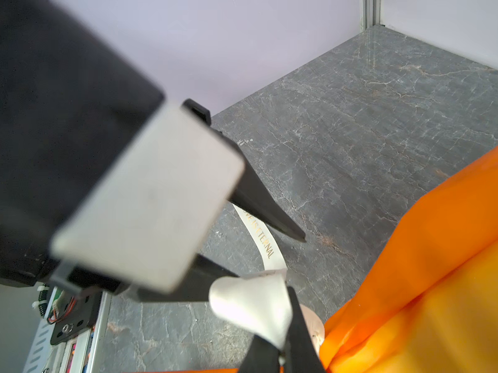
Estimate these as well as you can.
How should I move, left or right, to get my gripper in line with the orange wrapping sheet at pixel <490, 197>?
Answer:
right
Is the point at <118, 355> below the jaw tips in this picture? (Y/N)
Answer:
Y
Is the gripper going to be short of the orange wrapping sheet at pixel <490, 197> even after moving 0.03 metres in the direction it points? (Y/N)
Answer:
Y
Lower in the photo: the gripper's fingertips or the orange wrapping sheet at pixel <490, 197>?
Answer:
the gripper's fingertips
